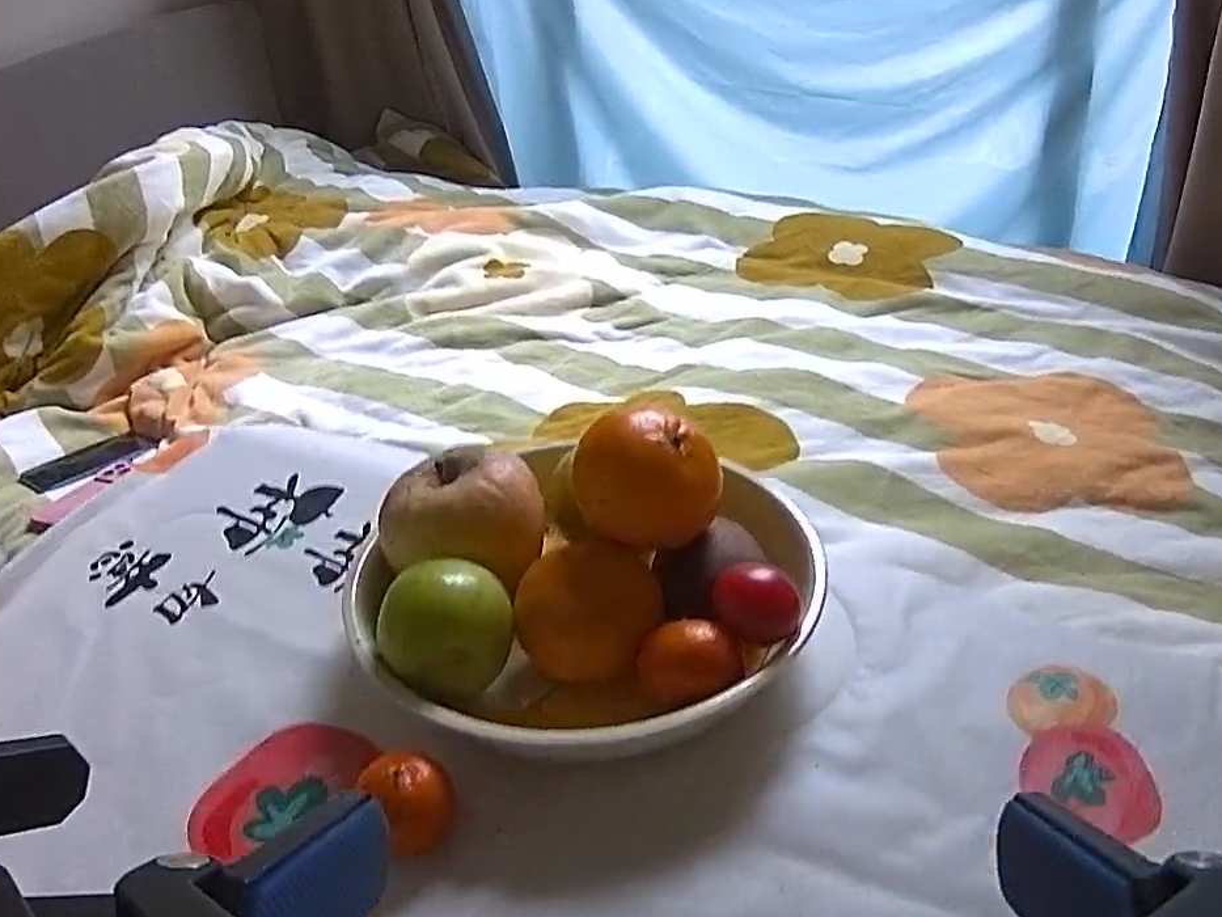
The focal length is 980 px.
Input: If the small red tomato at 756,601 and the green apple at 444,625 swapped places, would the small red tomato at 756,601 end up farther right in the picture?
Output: No
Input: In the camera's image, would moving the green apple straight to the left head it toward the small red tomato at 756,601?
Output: No
